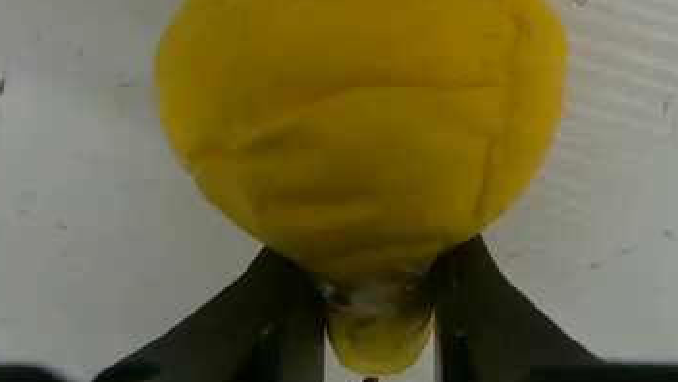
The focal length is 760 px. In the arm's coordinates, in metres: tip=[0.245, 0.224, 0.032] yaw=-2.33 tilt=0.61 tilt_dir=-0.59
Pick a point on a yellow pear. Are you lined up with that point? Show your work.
Yellow pear: pixel (361, 72)
Spot straight below the gripper: (396, 191)
Offset right in the image ≈ 0.002 m
Offset up in the image ≈ 0.037 m
Image right, in the arm's axes = (cos(yaw), sin(yaw)) = (cos(-2.33), sin(-2.33)) = (-0.688, -0.725)
Image up, in the arm's axes = (-sin(yaw), cos(yaw)) = (0.725, -0.688)
Move = offset right × image right + offset up × image up = 0.002 × (-0.688, -0.725) + 0.037 × (0.725, -0.688) = (0.025, -0.027) m
Goal = tip + move = (0.245, 0.224) + (0.025, -0.027) = (0.270, 0.197) m
Distance to move = √(0.025² + (-0.027)²) = 0.037 m
Lined up (within 0.02 m)? 0.037 ≥ 0.02, so no
